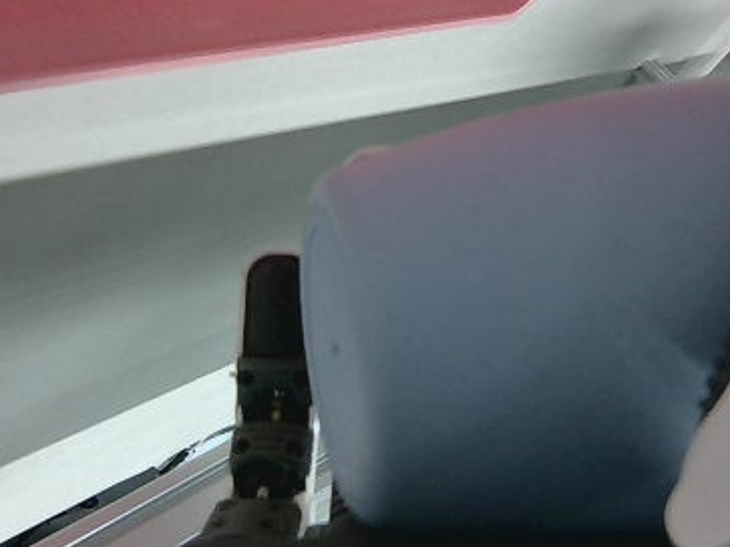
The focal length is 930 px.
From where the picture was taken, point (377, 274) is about 10.6 centimetres away.
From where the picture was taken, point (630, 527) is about 10.5 centimetres away.
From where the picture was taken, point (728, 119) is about 11.1 centimetres away.
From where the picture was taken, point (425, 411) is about 10.4 centimetres away.
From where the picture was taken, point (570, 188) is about 10.8 centimetres away.
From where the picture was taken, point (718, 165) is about 10.8 centimetres away.
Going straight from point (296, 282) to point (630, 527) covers 8.9 centimetres.
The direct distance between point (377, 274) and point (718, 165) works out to 4.2 centimetres.
